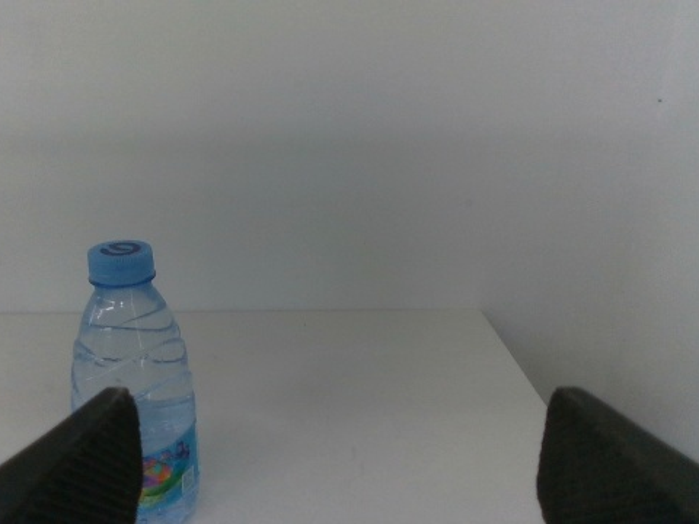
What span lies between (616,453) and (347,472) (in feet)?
1.126

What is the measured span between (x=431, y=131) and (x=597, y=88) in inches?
5.89

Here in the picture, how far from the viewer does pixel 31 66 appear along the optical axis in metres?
0.539

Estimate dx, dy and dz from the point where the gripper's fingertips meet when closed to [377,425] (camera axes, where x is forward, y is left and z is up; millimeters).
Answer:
(353, -22, -84)

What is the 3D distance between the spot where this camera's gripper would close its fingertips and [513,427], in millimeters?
388

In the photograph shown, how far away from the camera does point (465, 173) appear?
619 millimetres

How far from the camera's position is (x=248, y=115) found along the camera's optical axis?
1.887 ft

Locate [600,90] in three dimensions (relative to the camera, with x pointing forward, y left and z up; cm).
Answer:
(60.6, -22.1, 15.2)

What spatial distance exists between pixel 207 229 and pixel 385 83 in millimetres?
208

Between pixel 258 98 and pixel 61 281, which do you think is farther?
pixel 61 281

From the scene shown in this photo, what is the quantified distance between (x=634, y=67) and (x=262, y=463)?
46.4 cm

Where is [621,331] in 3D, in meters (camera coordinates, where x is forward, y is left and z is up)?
(0.688, -0.272, -0.070)

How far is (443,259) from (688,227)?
0.205m

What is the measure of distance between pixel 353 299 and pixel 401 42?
24.3 cm

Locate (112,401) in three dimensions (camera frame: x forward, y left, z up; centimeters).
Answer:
(10.6, 3.9, -2.3)

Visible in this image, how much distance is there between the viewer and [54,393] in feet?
1.605

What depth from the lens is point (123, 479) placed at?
107mm

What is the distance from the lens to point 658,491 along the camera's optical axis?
0.085 metres

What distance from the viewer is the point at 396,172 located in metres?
0.611

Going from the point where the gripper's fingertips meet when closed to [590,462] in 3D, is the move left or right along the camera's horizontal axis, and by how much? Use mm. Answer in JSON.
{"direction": "right", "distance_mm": 38}

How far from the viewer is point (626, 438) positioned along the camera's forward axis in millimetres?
98

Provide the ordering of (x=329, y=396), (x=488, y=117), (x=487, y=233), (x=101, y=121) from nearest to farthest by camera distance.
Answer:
(x=329, y=396), (x=101, y=121), (x=488, y=117), (x=487, y=233)

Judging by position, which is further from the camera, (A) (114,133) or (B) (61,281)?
(B) (61,281)

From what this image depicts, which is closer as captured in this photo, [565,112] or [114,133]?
[114,133]

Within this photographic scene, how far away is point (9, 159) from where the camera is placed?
0.564 m

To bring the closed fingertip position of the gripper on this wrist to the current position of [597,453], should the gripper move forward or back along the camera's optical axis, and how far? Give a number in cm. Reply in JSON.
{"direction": "back", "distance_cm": 1.9}

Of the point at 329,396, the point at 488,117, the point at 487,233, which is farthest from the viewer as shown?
the point at 487,233
